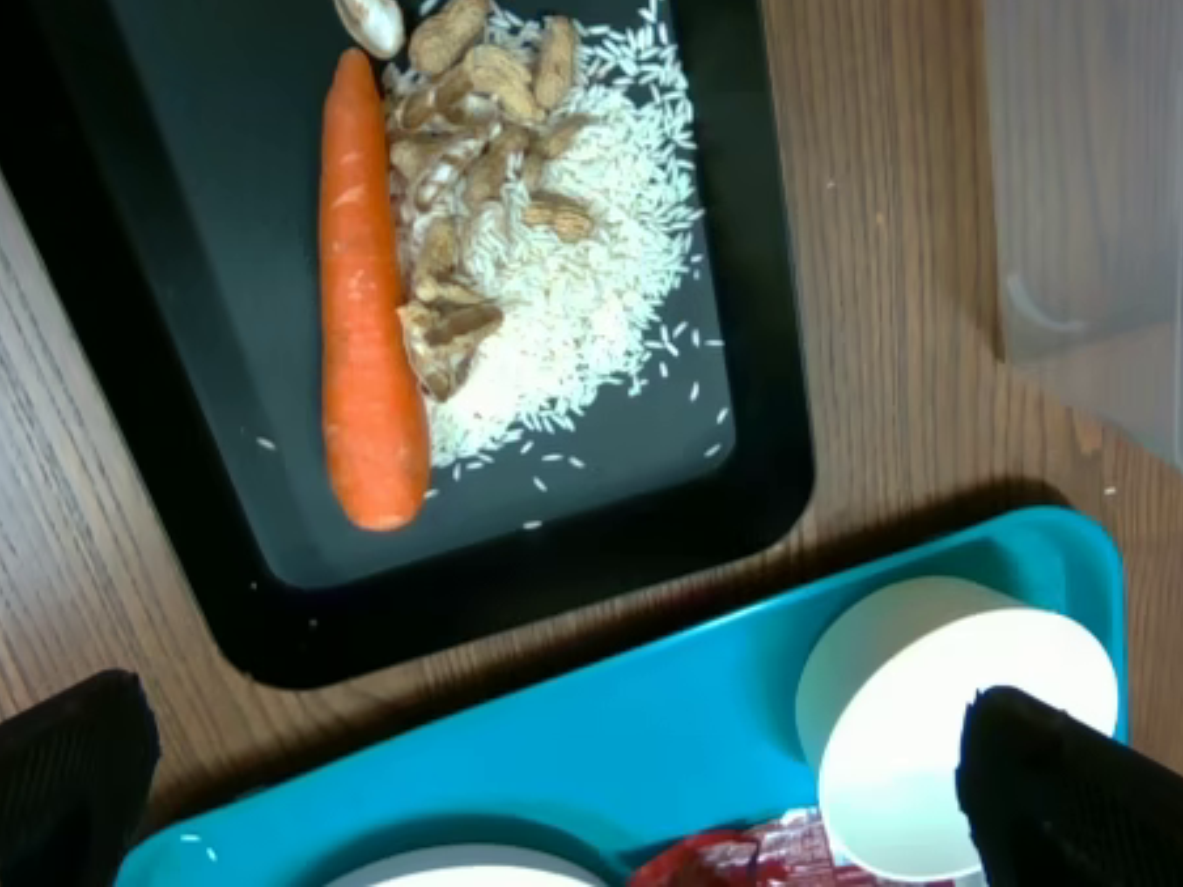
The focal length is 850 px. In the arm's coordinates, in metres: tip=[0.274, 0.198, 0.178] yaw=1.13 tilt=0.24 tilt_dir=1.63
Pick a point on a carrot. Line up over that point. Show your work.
Carrot: at (375, 406)
Going straight down, the gripper lands at: (437, 353)
Offset right in the image: about -0.018 m
Offset up in the image: about -0.015 m
Image right, in the arm's axes = (cos(yaw), sin(yaw)) = (cos(1.13), sin(1.13)) = (0.427, 0.904)
Image up, in the arm's axes = (-sin(yaw), cos(yaw)) = (-0.904, 0.427)
Move = offset right * image right + offset up * image up = -0.018 * (0.427, 0.904) + (-0.015) * (-0.904, 0.427) = (0.006, -0.023) m
Target = tip + move = (0.274, 0.198) + (0.006, -0.023) = (0.280, 0.175) m
Distance to move = sqrt(0.006^2 + (-0.023)^2) = 0.024 m
Lined up to begin with (within 0.02 m)? 0.024 >= 0.02, so no
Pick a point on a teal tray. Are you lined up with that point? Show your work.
Teal tray: at (637, 754)
Going straight down, the gripper lands at: (437, 353)
Offset right in the image: about 0.075 m
Offset up in the image: about -0.178 m
Image right, in the arm's axes = (cos(yaw), sin(yaw)) = (cos(1.13), sin(1.13)) = (0.427, 0.904)
Image up, in the arm's axes = (-sin(yaw), cos(yaw)) = (-0.904, 0.427)
Move = offset right * image right + offset up * image up = 0.075 * (0.427, 0.904) + (-0.178) * (-0.904, 0.427) = (0.193, -0.008) m
Target = tip + move = (0.274, 0.198) + (0.193, -0.008) = (0.467, 0.190) m
Distance to move = sqrt(0.193^2 + (-0.008)^2) = 0.193 m
Lined up (within 0.02 m)? 0.193 >= 0.02, so no
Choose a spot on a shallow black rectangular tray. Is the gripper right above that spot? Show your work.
Shallow black rectangular tray: at (142, 53)
Going straight down, the gripper lands at: (437, 353)
Offset right in the image: about -0.074 m
Offset up in the image: about 0.079 m
Image right, in the arm's axes = (cos(yaw), sin(yaw)) = (cos(1.13), sin(1.13)) = (0.427, 0.904)
Image up, in the arm's axes = (-sin(yaw), cos(yaw)) = (-0.904, 0.427)
Move = offset right * image right + offset up * image up = -0.074 * (0.427, 0.904) + 0.079 * (-0.904, 0.427) = (-0.103, -0.033) m
Target = tip + move = (0.274, 0.198) + (-0.103, -0.033) = (0.171, 0.165) m
Distance to move = sqrt((-0.103)^2 + (-0.033)^2) = 0.108 m
Lined up (within 0.02 m)? 0.108 >= 0.02, so no
